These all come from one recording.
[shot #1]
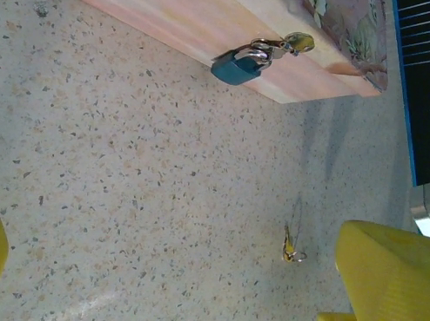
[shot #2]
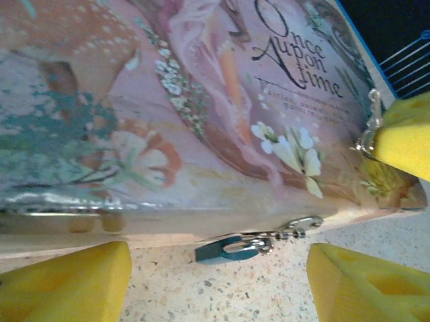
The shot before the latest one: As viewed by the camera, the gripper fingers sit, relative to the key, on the left.
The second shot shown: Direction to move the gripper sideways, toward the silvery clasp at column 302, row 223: right.
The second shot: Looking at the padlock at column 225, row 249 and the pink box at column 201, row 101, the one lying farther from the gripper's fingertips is the pink box.
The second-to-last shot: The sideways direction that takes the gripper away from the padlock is left.
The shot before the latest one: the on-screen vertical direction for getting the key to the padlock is up
